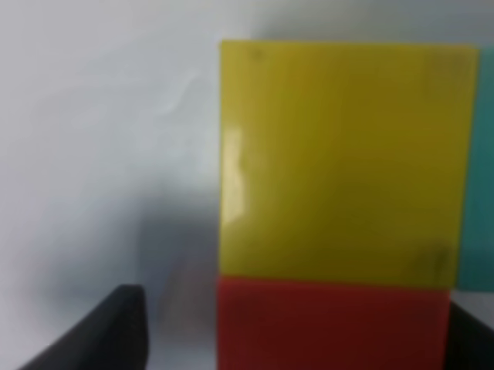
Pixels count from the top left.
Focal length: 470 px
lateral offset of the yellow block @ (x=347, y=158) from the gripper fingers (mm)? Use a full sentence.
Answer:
The side offset from the fingertips to the yellow block @ (x=347, y=158) works out to 12 mm to the right.
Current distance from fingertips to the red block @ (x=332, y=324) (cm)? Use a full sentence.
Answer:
Measured at the fingertips, my distance to the red block @ (x=332, y=324) is 4.0 cm.
